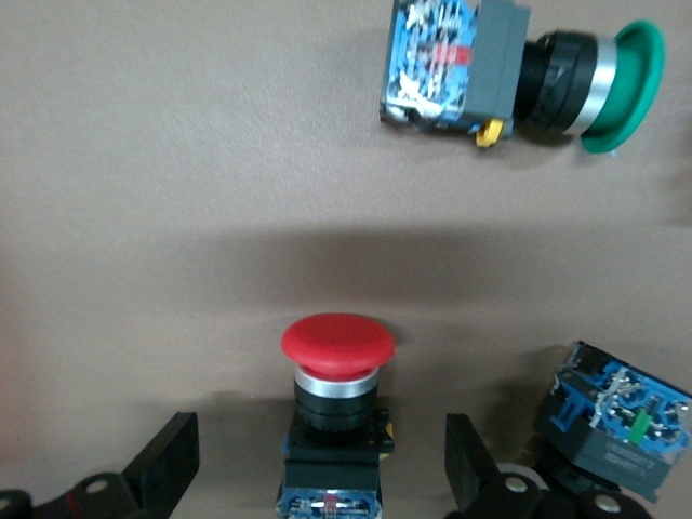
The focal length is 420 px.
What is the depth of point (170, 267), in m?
0.159
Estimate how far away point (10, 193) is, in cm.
15.3
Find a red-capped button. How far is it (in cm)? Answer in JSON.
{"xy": [337, 346], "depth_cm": 14.3}
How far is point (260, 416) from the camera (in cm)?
17.0
